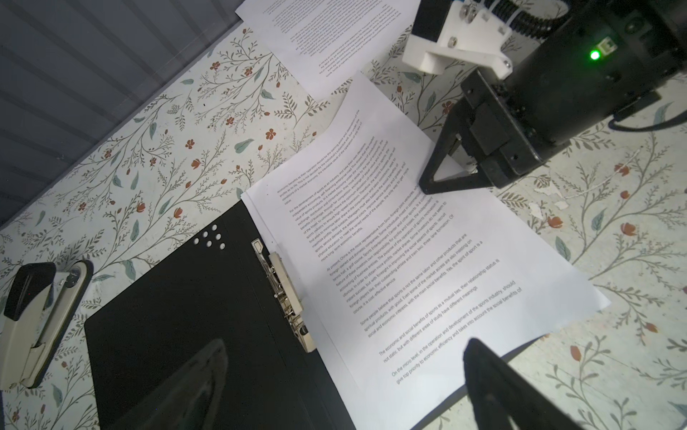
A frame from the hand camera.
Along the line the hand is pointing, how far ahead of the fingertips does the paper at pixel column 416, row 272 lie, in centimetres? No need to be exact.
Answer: 14
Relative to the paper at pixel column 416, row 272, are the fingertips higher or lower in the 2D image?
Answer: lower
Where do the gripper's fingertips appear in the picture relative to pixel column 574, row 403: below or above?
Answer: above
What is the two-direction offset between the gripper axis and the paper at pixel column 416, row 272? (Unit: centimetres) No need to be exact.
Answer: right by 8, then down by 7
